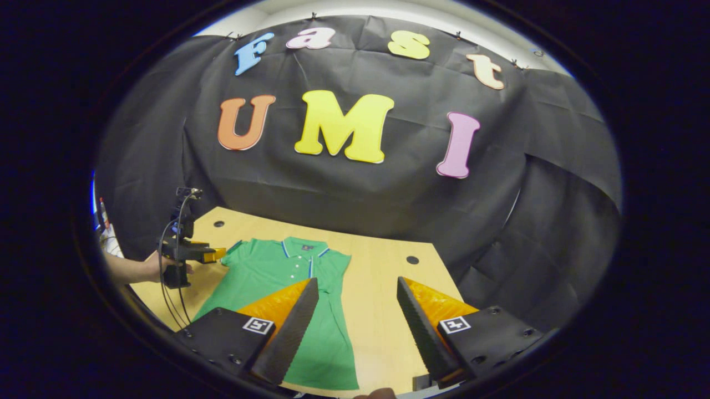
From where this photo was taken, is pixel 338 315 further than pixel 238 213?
No

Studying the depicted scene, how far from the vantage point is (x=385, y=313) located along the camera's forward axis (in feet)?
1.30

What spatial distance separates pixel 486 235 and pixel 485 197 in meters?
0.25

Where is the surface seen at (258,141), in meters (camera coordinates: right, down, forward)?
(-0.419, -0.311, 0.632)

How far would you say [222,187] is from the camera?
0.71 meters

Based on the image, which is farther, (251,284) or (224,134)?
(224,134)

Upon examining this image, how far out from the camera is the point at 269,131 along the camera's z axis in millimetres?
617

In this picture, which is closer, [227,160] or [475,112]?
[475,112]

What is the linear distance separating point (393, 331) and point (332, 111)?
836 millimetres

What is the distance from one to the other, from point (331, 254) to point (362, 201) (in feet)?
0.88

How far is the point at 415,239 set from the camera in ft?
2.57

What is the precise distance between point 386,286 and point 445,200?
462mm

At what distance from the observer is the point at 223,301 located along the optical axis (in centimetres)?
30.5

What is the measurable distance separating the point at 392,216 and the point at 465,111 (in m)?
0.62

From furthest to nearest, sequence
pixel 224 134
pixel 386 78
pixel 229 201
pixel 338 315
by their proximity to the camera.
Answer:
pixel 229 201
pixel 224 134
pixel 386 78
pixel 338 315

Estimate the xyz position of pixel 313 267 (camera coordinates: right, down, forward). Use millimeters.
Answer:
(-137, 233, 531)

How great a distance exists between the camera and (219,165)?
26.13 inches

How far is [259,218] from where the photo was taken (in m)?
0.76

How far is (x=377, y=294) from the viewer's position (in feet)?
1.53

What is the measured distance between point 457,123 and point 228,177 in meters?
1.06

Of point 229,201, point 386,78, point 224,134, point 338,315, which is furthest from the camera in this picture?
point 229,201

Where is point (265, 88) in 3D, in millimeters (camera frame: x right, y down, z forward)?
(-391, -575, 532)

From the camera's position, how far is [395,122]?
0.59 metres
